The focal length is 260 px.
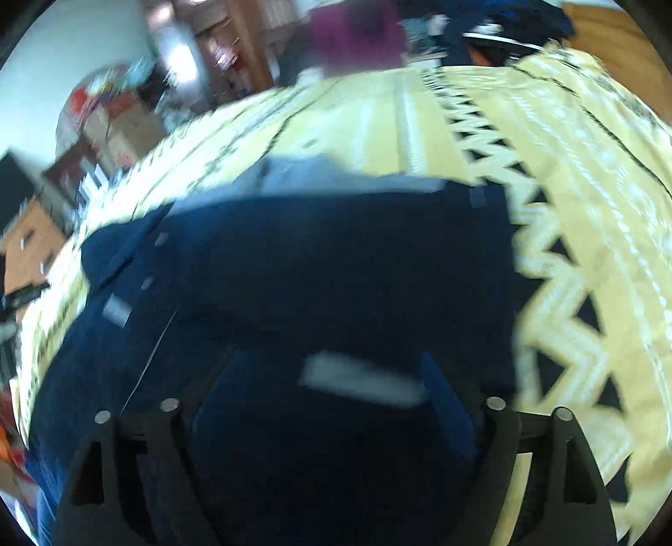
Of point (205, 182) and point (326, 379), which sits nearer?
point (326, 379)

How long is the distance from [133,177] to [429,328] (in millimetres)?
1025

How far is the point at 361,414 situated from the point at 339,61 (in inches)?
59.83

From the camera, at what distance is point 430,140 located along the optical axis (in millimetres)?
369

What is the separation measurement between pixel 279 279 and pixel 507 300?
20.3 cm

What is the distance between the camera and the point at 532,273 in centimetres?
19.0

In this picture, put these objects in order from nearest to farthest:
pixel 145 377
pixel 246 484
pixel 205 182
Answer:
pixel 246 484 → pixel 145 377 → pixel 205 182

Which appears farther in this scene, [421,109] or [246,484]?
[421,109]

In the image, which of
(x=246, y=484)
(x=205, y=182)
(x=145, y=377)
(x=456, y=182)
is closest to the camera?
(x=246, y=484)

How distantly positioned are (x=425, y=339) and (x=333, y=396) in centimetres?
7.6

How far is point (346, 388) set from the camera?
0.167m

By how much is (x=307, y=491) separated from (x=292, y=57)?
69.50 inches

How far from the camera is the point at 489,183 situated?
27.5 centimetres

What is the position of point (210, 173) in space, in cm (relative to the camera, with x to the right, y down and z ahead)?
(-26.1, -21.1, 48.0)

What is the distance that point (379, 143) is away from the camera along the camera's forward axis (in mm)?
392

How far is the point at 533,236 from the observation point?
21.4 centimetres

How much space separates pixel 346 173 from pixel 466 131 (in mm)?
242

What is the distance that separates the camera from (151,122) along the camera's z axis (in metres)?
1.284

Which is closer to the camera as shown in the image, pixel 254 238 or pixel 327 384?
pixel 327 384

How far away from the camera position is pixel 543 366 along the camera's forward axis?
14.2cm

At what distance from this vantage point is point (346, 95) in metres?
0.651

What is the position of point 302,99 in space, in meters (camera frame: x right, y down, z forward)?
(-0.106, -0.562, 0.716)

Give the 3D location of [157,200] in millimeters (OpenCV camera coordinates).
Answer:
(-397, -165, 474)
